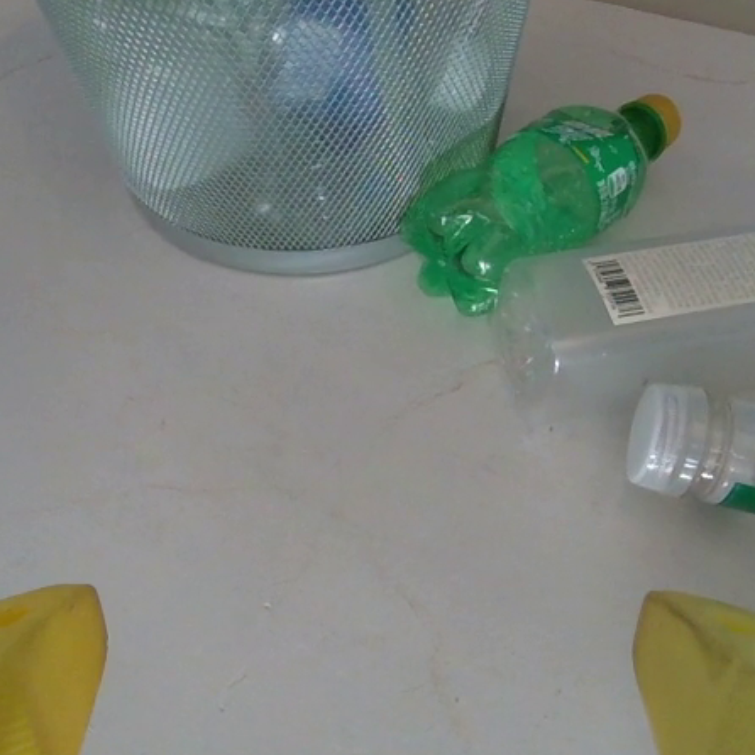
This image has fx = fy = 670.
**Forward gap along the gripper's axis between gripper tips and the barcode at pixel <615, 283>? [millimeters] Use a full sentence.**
Only counting the approach direction, the barcode at pixel <615, 283> is forward of the fingertip plane by 171 millimeters.

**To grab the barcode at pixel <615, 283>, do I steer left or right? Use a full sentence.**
Compared with the jaws, the barcode at pixel <615, 283> is off to the right.

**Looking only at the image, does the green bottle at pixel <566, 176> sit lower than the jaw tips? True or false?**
False.

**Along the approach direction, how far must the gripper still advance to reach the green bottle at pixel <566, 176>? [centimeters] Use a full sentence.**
The forward distance from the fingertips along the gripper's pointing direction to the green bottle at pixel <566, 176> is 22.8 centimeters.

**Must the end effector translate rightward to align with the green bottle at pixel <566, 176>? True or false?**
true

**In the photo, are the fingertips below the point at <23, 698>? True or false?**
False.

